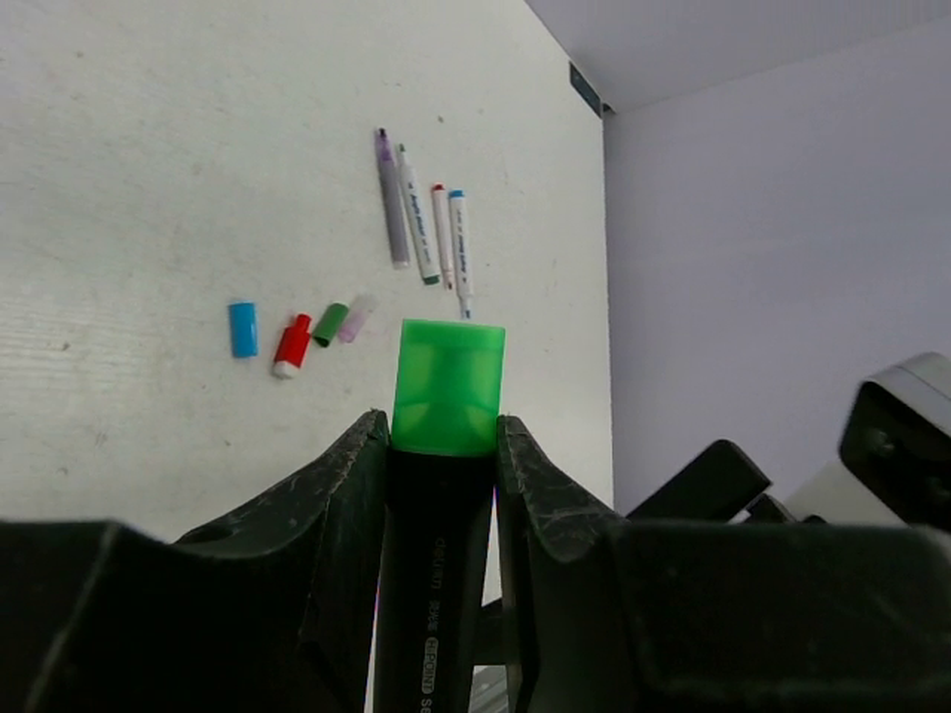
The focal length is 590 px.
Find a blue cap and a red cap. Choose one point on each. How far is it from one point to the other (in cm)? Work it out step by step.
Blue cap: at (242, 318), depth ≈ 32.8 cm
Red cap: at (294, 340), depth ≈ 35.3 cm
Gap in the image plane ≈ 2.5 cm
Depth gap = 35.3 - 32.8 = 2.5 cm
Distance = sqrt(gap in the image plane^2 + depth gap^2) = sqrt(2.5^2 + 2.5^2) = 3.5 cm
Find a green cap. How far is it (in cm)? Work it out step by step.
Position in the image: (450, 363)
Edge pixels: (442, 453), (454, 323)
Size in the image = sqrt((454 - 442)^2 + (453 - 323)^2) = 131 px
Real size ≈ 3.1 cm
Depth = focal length * real size / size in the image = 590 * 3.1 / 131 = 14.0 cm
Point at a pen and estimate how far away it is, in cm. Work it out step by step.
Position in the image: (407, 177)
Edge pixels: (400, 144), (433, 285)
Size in the image = sqrt((433 - 400)^2 + (285 - 144)^2) = 145 px
Real size ≈ 11.3 cm
Depth = focal length * real size / size in the image = 590 * 11.3 / 145 = 46.0 cm
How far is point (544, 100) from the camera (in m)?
0.685
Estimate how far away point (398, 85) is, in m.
0.465
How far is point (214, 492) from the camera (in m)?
0.315
